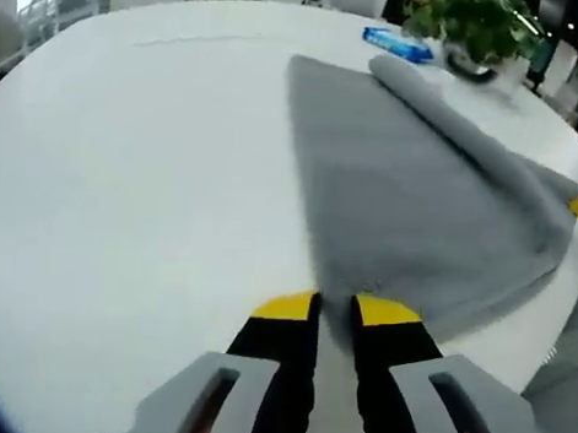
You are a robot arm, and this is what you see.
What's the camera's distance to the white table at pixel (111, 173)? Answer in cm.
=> 16.2 centimetres
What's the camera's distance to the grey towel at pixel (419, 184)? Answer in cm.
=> 18.0 centimetres
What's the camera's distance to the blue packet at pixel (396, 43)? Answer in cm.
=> 45.7 centimetres
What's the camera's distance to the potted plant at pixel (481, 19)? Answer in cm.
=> 34.8 centimetres
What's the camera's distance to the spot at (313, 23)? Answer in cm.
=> 56.4 centimetres
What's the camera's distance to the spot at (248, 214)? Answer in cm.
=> 15.8 centimetres
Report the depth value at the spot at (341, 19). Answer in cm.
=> 70.5 centimetres
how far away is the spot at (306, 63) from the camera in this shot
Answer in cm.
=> 31.6 centimetres
